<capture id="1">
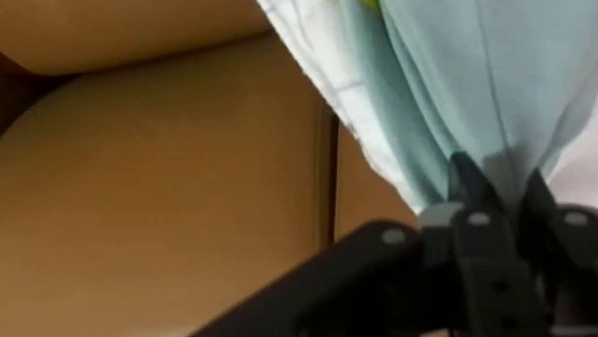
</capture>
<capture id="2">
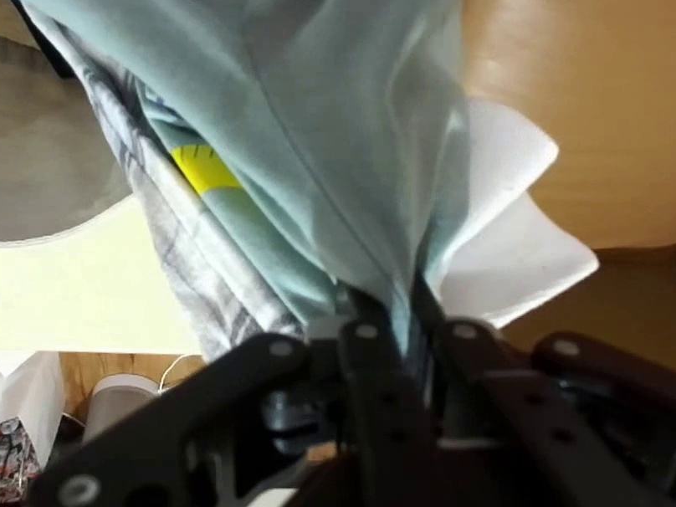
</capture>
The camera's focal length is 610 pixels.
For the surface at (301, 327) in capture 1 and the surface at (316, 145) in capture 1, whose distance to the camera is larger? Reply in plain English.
Checking the surface at (301, 327) in capture 1 against the surface at (316, 145) in capture 1, the farther from the camera turns out to be the surface at (316, 145) in capture 1.
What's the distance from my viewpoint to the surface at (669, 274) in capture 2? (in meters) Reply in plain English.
Relative to the camera, the surface at (669, 274) in capture 2 sits at a depth of 0.991 meters.
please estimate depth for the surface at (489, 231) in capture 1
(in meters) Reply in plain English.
Along the camera's viewing axis, the surface at (489, 231) in capture 1 is 0.122 meters out.
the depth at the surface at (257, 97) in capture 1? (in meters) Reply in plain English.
Along the camera's viewing axis, the surface at (257, 97) in capture 1 is 0.827 meters out.
